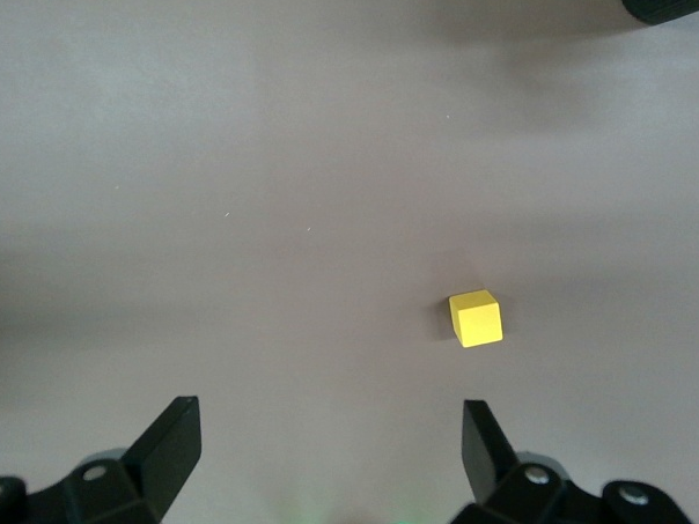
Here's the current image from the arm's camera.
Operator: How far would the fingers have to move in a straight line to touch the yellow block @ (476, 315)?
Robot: Estimated at 15.4 inches.
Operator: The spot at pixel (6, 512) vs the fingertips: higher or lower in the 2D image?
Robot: The spot at pixel (6, 512) is lower in the 2D image.
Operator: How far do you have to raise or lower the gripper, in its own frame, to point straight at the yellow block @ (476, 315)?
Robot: The gripper should go 2.4 inches down.
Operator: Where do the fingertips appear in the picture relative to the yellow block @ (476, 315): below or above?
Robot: The fingertips appear below the yellow block @ (476, 315) in the picture.
